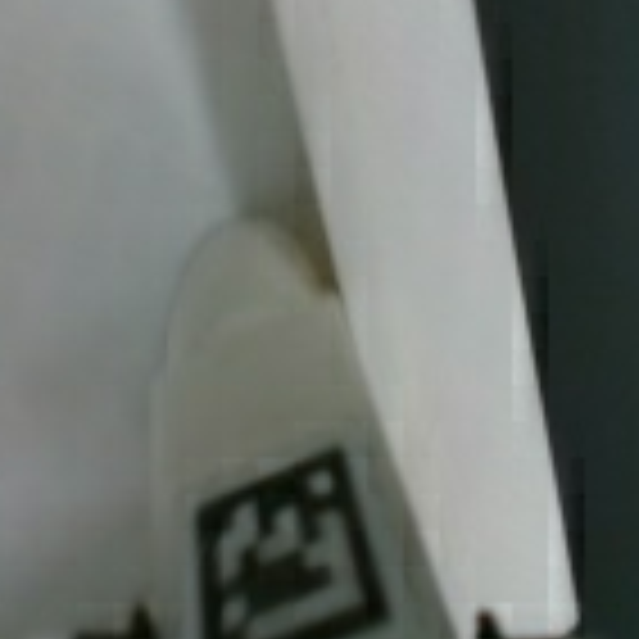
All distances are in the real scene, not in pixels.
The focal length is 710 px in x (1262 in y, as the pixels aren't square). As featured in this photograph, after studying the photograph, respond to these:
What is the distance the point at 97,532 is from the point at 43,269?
3.4 cm

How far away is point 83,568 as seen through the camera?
14.8 centimetres

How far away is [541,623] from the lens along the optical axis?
0.452ft

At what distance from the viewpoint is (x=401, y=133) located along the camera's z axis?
0.111m

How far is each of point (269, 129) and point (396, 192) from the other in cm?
3.1

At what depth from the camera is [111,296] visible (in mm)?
137

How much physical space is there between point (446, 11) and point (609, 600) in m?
0.103

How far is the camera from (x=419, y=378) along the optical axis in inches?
4.78

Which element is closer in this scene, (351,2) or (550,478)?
(351,2)

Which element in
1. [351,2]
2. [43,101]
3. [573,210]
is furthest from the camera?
[573,210]

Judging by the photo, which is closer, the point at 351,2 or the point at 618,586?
the point at 351,2

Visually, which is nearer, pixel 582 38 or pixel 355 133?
pixel 355 133

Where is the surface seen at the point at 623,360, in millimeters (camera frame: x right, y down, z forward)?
(65, 5, 160)

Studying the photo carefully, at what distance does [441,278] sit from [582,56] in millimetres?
47

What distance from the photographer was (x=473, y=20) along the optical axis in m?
0.109

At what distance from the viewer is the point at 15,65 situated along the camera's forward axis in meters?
0.125

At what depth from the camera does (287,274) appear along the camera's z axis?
12.7 centimetres

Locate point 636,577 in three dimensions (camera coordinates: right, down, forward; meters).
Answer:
(0.074, 0.034, 0.174)

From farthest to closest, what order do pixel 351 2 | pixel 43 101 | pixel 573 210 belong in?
pixel 573 210 > pixel 43 101 > pixel 351 2

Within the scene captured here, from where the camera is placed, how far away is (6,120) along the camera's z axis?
12.7 centimetres

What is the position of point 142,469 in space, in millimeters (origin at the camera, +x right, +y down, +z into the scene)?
(-36, 17, 145)

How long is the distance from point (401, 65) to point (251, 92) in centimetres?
3.4

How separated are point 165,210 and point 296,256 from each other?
0.084 feet
